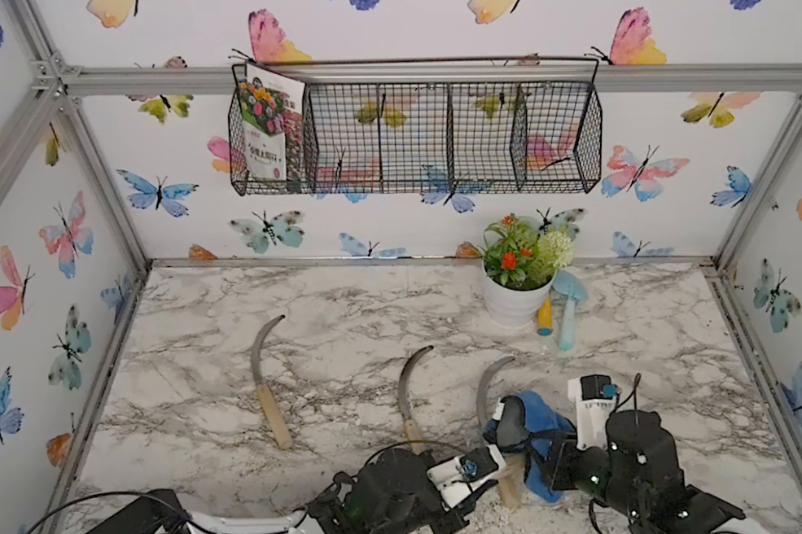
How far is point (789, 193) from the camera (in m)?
1.072
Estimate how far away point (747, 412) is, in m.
1.013
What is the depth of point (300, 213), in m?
1.197
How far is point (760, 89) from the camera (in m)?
0.998
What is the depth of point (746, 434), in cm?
98.9
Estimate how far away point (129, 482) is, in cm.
94.0
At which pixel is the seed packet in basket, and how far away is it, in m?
(267, 101), 0.894 m
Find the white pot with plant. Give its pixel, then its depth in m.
(520, 265), 1.027 m
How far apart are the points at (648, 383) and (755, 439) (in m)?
0.179
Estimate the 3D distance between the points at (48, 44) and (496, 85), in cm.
67.3
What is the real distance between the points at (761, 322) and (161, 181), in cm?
114.9
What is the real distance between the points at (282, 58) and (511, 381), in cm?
64.1
